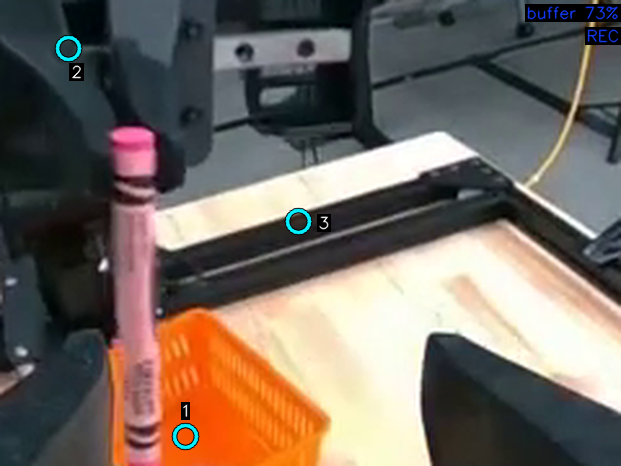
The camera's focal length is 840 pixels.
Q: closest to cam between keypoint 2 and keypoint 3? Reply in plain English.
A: The nearer to the camera, of keypoint 2 and keypoint 3, is keypoint 2.
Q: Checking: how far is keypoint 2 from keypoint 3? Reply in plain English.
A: Keypoint 3 lies at a distance from keypoint 2 of about 55.3 cm.
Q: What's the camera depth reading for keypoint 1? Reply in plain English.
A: Keypoint 1 lies at roughly 55.0 cm from the camera.
